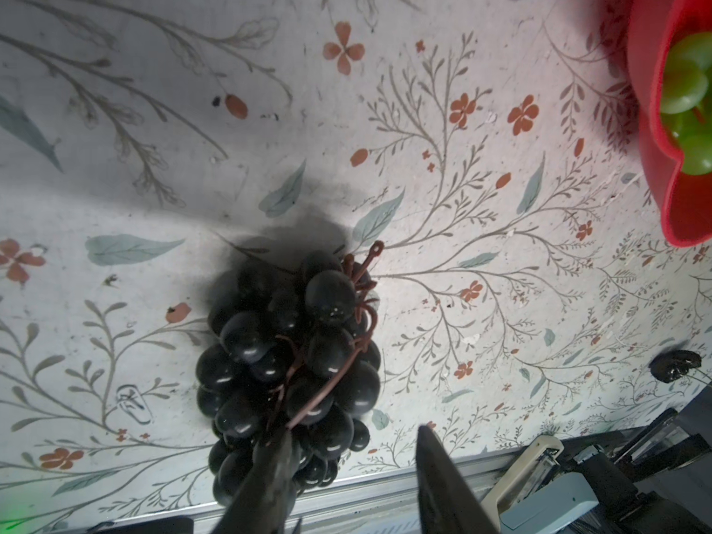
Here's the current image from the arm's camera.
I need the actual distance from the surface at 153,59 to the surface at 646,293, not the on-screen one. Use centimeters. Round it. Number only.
39
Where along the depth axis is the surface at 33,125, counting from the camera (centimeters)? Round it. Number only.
9
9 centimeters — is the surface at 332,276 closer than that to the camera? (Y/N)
N
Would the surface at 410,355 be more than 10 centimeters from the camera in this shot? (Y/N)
Y
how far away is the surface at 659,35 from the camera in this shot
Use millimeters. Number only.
95
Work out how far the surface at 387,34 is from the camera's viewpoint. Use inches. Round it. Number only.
4
